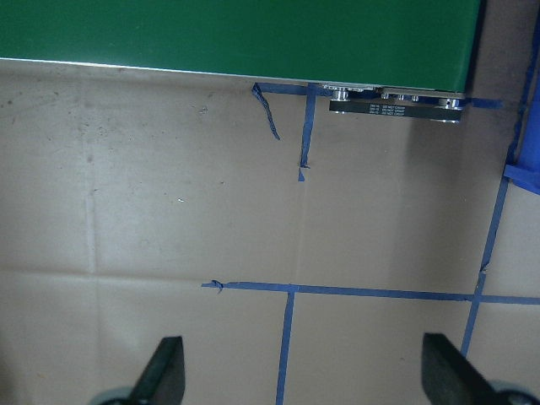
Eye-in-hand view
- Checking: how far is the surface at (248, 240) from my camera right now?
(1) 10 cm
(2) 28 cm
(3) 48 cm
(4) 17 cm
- 3
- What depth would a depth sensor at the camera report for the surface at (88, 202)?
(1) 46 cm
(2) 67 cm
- 1
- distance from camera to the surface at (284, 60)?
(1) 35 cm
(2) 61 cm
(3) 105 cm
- 1
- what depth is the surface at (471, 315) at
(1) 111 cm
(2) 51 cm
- 2
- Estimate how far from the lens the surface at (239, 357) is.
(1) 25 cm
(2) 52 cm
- 2
